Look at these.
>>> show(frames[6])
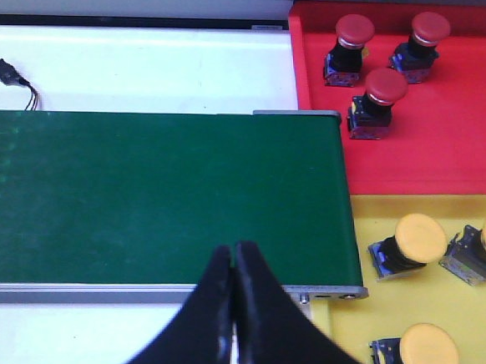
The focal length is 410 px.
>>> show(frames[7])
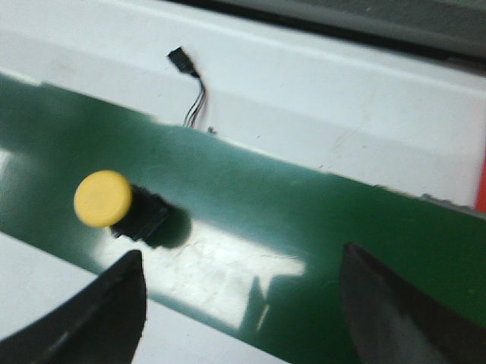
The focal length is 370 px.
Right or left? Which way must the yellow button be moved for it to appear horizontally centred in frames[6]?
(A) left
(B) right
A
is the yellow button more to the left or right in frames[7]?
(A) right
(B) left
B
